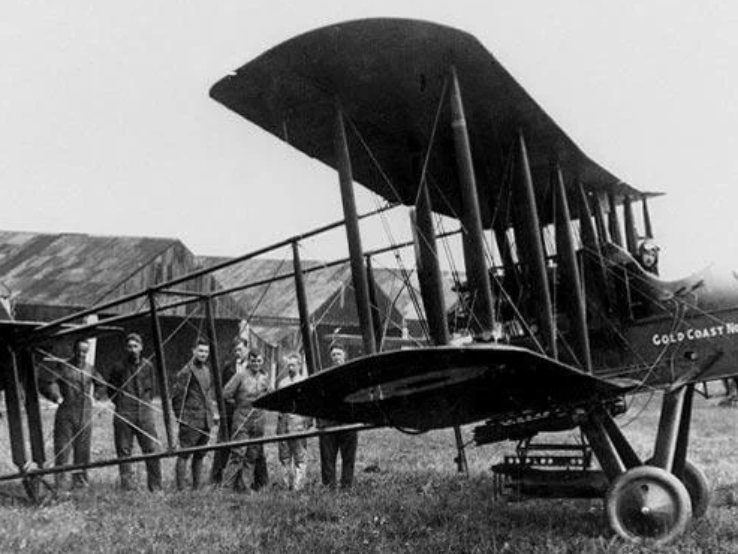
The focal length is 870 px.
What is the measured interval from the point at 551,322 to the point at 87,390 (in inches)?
236

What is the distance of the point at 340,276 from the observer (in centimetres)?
3923

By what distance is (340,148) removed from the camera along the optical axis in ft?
19.6

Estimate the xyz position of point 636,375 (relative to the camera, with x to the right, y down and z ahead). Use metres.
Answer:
(2.16, 0.79, 7.11)

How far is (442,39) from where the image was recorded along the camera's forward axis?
5639 millimetres

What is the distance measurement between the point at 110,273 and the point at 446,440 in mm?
19473

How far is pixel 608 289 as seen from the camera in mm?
7317

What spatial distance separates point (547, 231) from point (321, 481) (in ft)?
14.7

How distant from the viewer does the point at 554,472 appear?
747cm

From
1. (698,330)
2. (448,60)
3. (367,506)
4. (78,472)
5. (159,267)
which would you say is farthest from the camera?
(159,267)

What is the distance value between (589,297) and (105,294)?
25.0m

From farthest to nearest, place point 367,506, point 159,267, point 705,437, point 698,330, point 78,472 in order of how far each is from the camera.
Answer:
1. point 159,267
2. point 705,437
3. point 78,472
4. point 367,506
5. point 698,330

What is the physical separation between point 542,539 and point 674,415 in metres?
1.49

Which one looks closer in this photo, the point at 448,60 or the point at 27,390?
the point at 448,60

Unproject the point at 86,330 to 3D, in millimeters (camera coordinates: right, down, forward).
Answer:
(-2819, 528, 8631)

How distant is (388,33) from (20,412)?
578 centimetres

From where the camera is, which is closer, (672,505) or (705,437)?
(672,505)

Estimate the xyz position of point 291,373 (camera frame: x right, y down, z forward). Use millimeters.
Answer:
(-1012, 1251, 11311)

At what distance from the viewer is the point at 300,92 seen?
6103 millimetres

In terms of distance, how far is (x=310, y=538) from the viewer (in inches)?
271

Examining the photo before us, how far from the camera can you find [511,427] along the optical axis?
7419 millimetres

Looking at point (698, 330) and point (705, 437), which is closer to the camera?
point (698, 330)

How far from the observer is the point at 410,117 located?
21.8 ft
